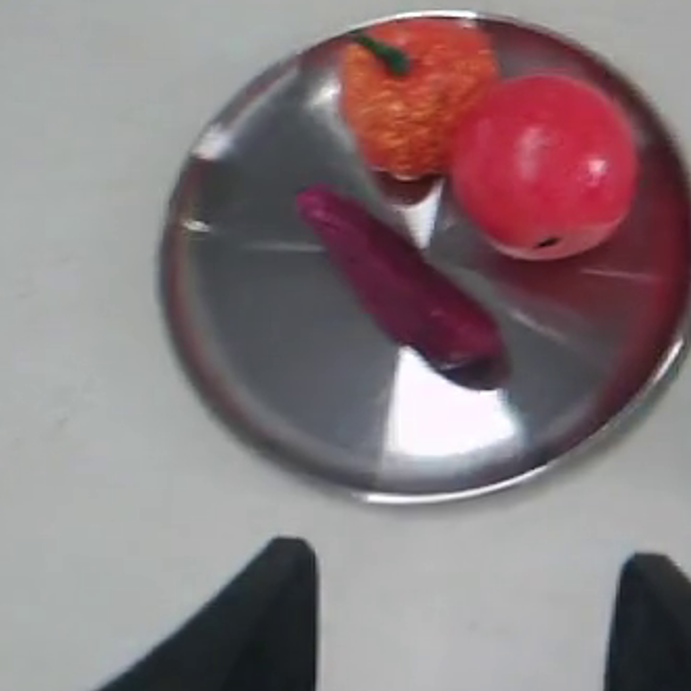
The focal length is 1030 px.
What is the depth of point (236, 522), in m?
0.473
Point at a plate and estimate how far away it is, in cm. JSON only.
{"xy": [282, 353], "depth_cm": 49.5}
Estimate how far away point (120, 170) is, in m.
0.555
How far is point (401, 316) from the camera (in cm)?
47.1
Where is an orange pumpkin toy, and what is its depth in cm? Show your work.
Location: (412, 72)
Edges: (416, 20), (423, 174)
Apparent span = √((423 - 416)² + (174 - 20)²) = 154 px
Real span ≈ 7.4 cm
Depth = focal length × real span / apparent span = 1030 × 7.4 / 154 = 49.5 cm
